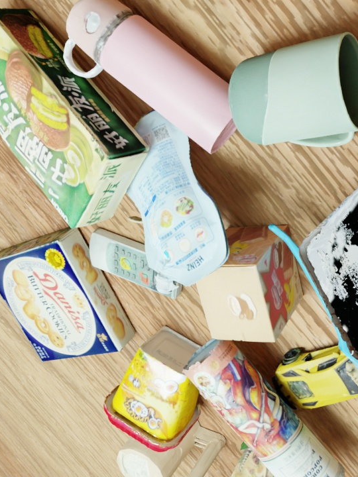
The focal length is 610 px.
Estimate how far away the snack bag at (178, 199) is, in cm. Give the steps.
Endpoints: (146, 114), (196, 282)
Real size: about 18.6 cm
Apparent size = sqrt((196 - 146)^2 + (282 - 114)^2) = 175 px
Depth = focal length * real size / apparent size = 610 * 18.6 / 175 = 64.8 cm
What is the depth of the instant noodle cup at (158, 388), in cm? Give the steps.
Endpoints: (194, 342), (132, 437)
Real size: about 15.1 cm
Apparent size = sqrt((194 - 132)^2 + (437 - 342)^2) = 113 px
Depth = focal length * real size / apparent size = 610 * 15.1 / 113 = 81.5 cm
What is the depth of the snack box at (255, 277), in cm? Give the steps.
Endpoints: (249, 226), (249, 341)
Real size: about 12.5 cm
Apparent size = 341 - 226 = 115 px
Depth = focal length * real size / apparent size = 610 * 12.5 / 115 = 66.3 cm
